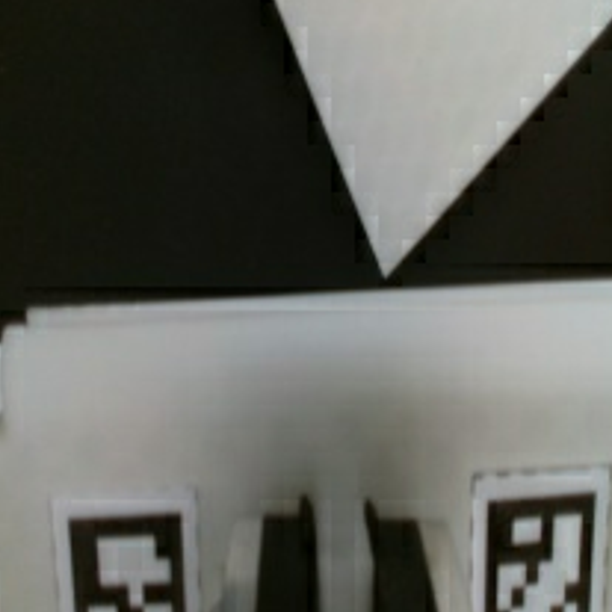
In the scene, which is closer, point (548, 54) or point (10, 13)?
point (548, 54)

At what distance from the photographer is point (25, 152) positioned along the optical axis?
5.60 inches

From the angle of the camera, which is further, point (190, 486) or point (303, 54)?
point (303, 54)

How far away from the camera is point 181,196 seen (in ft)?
0.47

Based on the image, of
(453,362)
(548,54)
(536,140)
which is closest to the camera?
(453,362)

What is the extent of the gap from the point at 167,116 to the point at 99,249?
0.03m

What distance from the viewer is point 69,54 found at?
0.14 meters

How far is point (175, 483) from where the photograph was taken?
8.2 centimetres

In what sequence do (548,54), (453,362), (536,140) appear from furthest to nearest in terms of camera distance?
1. (536,140)
2. (548,54)
3. (453,362)

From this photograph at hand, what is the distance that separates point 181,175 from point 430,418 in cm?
9.0

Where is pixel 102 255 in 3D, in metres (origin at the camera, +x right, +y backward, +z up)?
(-0.063, -0.146, 0.009)

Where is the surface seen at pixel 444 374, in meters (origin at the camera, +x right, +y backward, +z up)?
(0.024, -0.080, -0.007)

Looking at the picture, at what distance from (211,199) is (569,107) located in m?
0.10

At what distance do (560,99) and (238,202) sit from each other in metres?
0.09

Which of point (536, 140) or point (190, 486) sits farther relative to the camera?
point (536, 140)

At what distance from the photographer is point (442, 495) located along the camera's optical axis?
0.08 metres

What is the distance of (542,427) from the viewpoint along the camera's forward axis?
0.08 m

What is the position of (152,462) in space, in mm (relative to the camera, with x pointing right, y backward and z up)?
(-27, -82, -15)

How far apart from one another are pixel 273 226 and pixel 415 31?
56mm

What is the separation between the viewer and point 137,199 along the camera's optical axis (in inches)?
5.62

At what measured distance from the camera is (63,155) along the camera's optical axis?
14.2 cm

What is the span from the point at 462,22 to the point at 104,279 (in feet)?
0.37

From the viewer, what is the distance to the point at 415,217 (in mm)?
110
